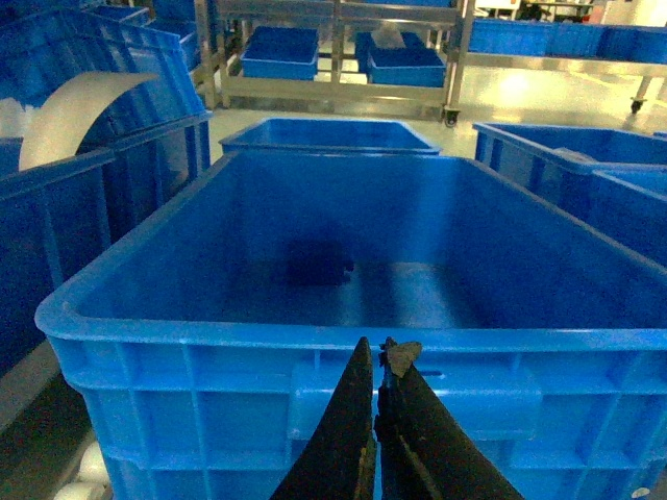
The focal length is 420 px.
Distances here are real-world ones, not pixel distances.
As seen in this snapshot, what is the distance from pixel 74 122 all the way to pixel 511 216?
1.638 ft

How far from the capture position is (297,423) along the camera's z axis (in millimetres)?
171

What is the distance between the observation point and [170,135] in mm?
758

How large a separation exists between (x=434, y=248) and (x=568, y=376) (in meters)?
0.434

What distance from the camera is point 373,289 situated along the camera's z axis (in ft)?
1.827

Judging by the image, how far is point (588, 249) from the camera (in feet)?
0.989

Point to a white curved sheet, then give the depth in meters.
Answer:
[73, 109], 0.498 meters

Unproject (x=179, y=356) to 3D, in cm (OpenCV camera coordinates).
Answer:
(-6.7, 4.0, 17.3)

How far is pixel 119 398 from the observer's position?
18.5 centimetres

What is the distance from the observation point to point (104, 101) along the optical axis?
49.6 centimetres

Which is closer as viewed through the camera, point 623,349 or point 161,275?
point 623,349

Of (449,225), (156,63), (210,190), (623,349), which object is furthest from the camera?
(156,63)

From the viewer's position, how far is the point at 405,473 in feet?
0.229

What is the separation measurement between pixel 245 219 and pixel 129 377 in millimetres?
420

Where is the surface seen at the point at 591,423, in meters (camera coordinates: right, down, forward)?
(0.119, 0.079, 0.200)

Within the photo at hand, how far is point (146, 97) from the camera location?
677 mm

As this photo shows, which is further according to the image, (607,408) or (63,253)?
(63,253)

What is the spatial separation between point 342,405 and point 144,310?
0.215 m
